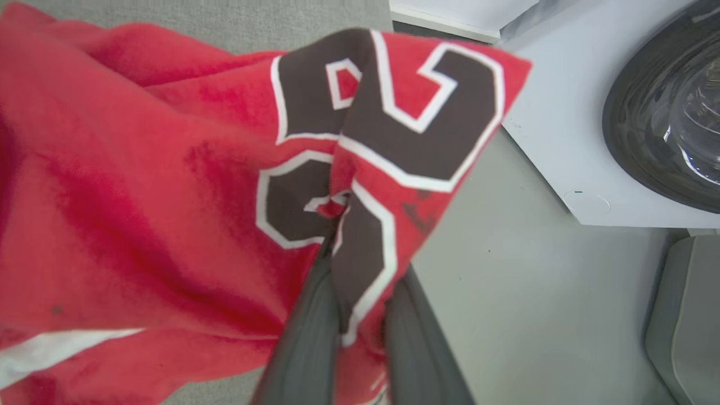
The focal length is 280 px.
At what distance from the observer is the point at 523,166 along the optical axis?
799 mm

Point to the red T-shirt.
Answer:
(140, 197)

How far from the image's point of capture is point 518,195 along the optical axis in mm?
759

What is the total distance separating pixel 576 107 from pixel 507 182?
0.230m

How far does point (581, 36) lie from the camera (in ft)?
1.680

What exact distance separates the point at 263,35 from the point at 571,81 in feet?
2.230

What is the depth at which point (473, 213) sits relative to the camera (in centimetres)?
67.4

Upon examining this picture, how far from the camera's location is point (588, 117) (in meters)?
0.599

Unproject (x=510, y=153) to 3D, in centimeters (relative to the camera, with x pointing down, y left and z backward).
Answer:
(-13.1, -43.8, -78.2)

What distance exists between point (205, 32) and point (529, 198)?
33.54 inches

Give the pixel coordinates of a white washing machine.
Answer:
(563, 145)

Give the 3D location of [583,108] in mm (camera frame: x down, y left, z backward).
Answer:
(-202, -502, -593)

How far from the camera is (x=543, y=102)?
0.636 m

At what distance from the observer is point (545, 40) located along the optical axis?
567 millimetres

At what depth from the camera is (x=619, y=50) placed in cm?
48.2
